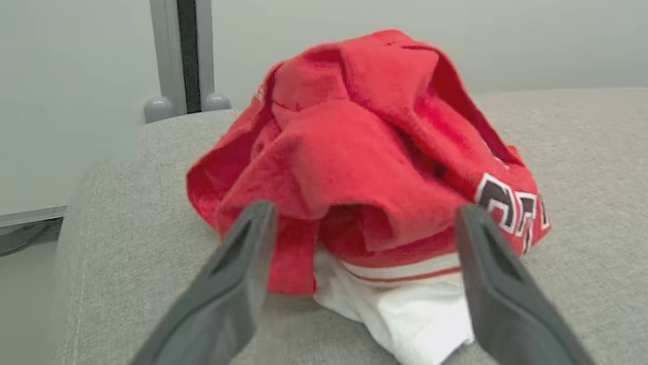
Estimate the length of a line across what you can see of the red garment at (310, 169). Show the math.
True size ~ 16.6 cm
Edges: (188, 193), (495, 133)
Size in pixels = sqrt((495 - 188)**2 + (193 - 133)**2) = 313 px
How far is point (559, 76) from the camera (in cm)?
95.7
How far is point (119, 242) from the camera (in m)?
0.27
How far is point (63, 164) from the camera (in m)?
0.63
